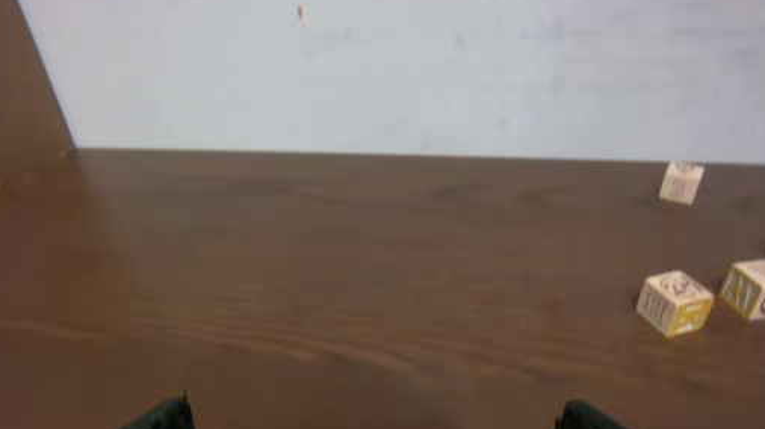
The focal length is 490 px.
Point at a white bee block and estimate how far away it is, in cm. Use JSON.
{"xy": [676, 302], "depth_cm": 31.6}
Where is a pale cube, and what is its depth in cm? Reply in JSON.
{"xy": [759, 287], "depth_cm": 32.7}
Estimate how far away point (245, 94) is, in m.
0.602
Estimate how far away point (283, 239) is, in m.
0.458
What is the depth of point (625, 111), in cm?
53.7
